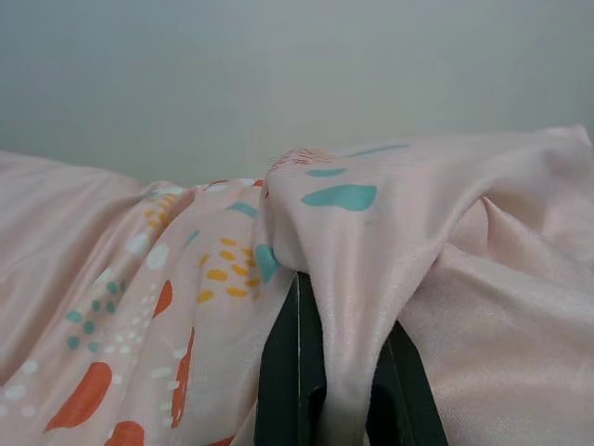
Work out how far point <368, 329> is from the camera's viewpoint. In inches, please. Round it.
approx. 3 in
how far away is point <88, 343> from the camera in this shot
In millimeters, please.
approx. 184 mm
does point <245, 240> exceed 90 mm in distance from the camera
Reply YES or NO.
YES
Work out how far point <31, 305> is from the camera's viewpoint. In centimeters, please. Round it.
approx. 20 cm
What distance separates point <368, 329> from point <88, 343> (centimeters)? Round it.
approx. 16 cm
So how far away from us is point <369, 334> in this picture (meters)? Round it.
approx. 0.07 m
